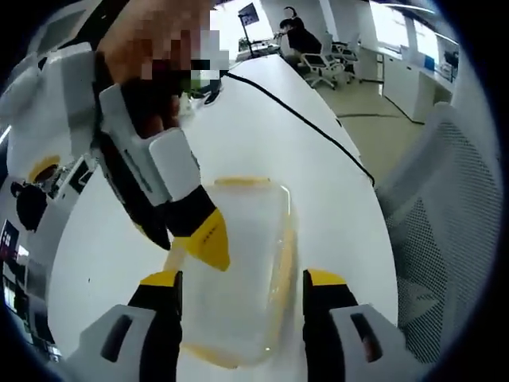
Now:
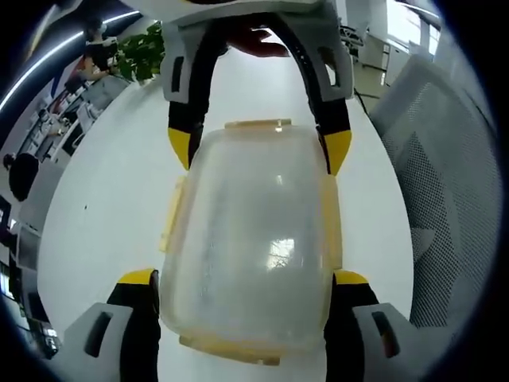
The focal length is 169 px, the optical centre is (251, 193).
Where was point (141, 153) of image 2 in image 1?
[133, 241]
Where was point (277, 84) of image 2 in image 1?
[267, 154]
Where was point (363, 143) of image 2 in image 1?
[363, 245]
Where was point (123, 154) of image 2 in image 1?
[118, 233]
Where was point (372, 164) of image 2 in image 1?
[369, 274]
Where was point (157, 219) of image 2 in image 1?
hidden
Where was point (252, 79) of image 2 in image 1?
[240, 145]
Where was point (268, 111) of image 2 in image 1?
[254, 204]
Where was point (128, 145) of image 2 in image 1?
[121, 222]
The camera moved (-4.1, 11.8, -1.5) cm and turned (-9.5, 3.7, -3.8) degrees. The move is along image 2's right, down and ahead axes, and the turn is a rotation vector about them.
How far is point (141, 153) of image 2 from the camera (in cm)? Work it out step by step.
Same point in image 1: (133, 241)
Lens distortion: too large to triangulate
Estimated depth ≈ 28.9 cm
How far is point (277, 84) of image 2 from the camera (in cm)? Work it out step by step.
Same point in image 1: (267, 154)
Lens distortion: too large to triangulate
Estimated depth ≈ 32.2 cm
